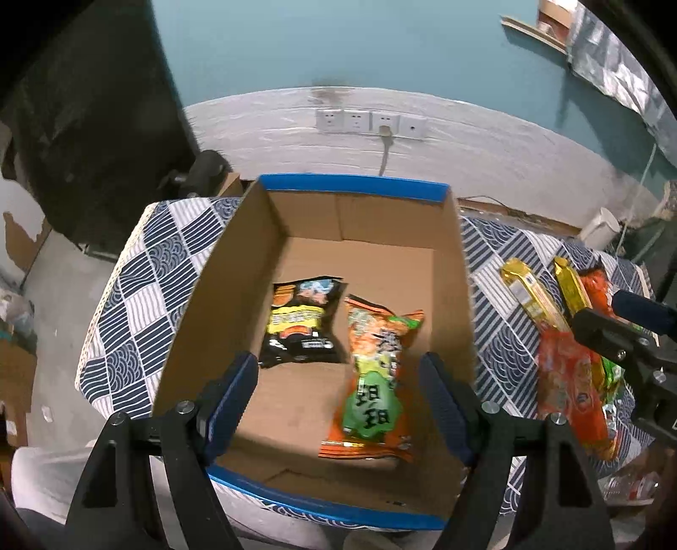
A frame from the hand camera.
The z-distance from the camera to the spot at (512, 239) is 32.6cm.
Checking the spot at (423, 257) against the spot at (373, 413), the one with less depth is the spot at (373, 413).
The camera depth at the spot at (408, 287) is 31.6cm.
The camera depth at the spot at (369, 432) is 20.0cm.
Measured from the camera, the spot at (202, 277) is 21.7cm away.
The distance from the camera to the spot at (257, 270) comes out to 31.3cm.
